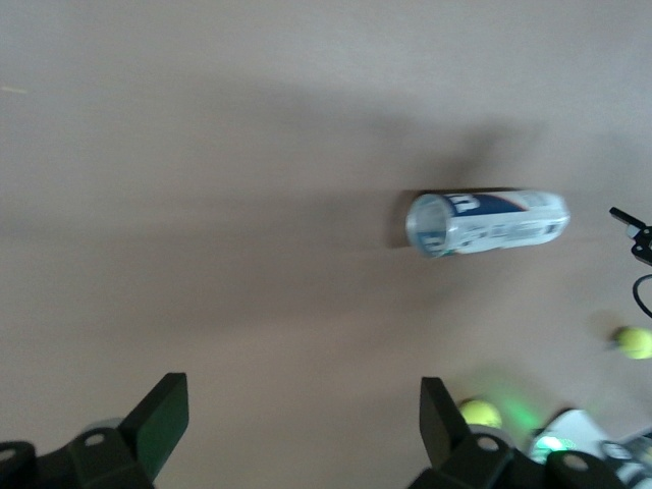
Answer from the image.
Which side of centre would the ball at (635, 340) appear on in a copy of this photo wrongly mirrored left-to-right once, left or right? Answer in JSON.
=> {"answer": "left"}
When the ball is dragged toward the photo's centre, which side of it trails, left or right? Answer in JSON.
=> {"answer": "right"}
